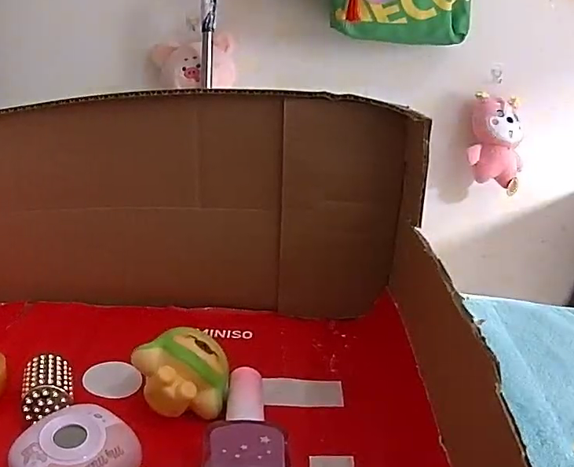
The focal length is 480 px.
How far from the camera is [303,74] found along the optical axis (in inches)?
44.73

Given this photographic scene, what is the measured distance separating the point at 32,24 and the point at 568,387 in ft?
4.373

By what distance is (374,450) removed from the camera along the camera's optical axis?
0.194m

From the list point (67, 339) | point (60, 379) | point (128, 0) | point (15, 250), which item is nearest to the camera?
point (60, 379)

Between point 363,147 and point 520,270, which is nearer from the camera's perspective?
point 363,147

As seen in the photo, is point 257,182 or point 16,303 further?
point 16,303

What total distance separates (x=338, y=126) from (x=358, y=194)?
0.134ft

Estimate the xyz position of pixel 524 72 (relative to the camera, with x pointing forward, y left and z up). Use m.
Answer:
(1.121, -0.626, 0.457)

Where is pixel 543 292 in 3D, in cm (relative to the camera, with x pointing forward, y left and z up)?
(131.8, -78.6, -13.4)

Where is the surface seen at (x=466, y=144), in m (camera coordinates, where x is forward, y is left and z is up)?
(1.186, -0.465, 0.250)

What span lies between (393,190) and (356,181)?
2.2 cm

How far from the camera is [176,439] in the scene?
7.61 inches

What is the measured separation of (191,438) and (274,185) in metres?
0.146

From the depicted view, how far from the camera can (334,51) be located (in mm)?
1118

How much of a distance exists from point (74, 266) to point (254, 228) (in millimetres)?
120

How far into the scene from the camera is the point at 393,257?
28.6 centimetres

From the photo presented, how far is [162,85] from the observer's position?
1101 mm

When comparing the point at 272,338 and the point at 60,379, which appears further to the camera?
the point at 272,338

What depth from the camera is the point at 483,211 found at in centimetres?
124.1

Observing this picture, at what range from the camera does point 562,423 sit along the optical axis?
0.226m

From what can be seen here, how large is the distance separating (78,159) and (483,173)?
1.071m

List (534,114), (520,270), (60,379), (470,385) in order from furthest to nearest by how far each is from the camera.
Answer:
1. (520,270)
2. (534,114)
3. (60,379)
4. (470,385)

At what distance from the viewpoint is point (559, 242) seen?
1.268 m
